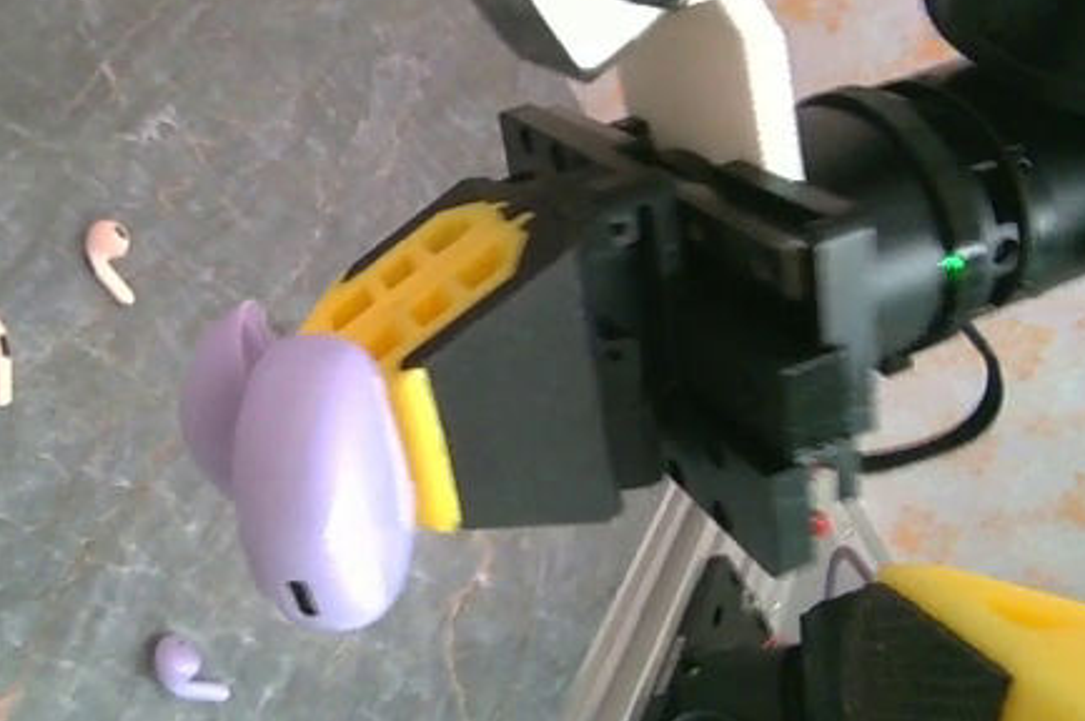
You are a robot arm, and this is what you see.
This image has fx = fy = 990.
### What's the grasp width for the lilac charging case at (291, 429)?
about 2.8 cm

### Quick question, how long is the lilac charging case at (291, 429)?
about 5.6 cm

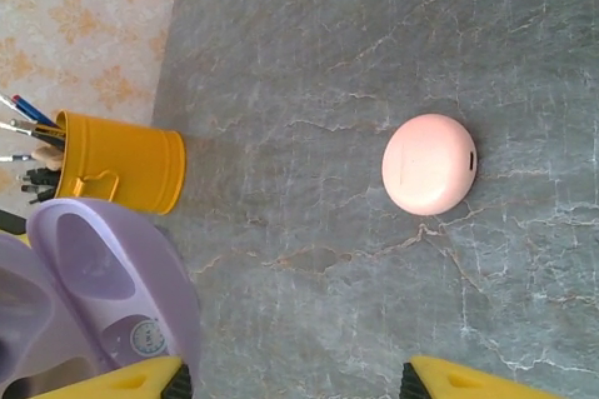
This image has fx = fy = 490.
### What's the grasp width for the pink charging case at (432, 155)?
about 4.7 cm

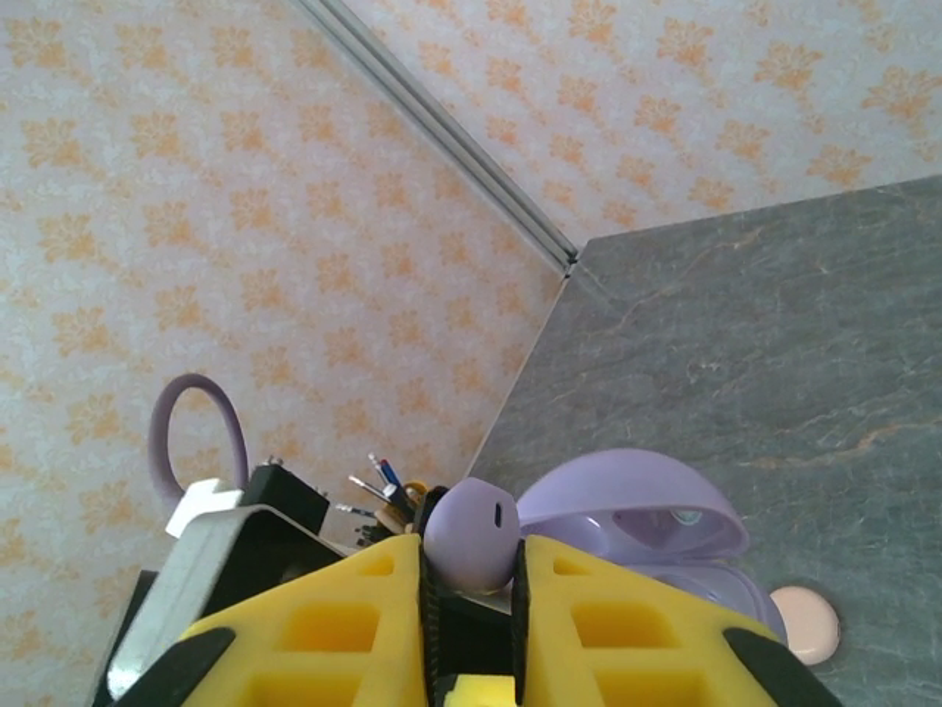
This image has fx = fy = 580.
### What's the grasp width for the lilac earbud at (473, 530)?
about 1.5 cm

